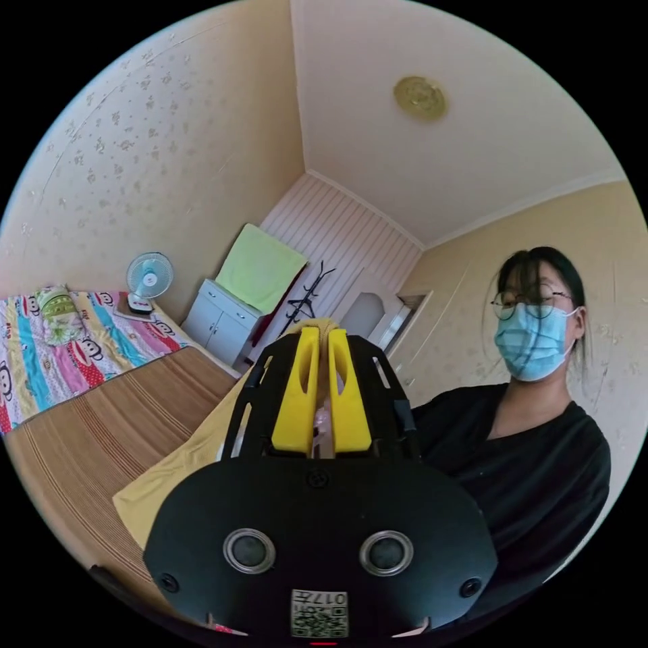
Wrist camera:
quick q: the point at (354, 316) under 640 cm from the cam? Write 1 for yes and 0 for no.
1
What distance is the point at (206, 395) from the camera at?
About 100 cm
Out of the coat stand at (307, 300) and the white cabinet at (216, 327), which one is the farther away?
The coat stand
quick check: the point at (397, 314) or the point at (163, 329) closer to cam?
The point at (163, 329)
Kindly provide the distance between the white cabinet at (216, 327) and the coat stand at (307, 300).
About 130 cm
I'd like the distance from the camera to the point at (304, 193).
About 255 cm
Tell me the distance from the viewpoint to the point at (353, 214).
About 264 cm
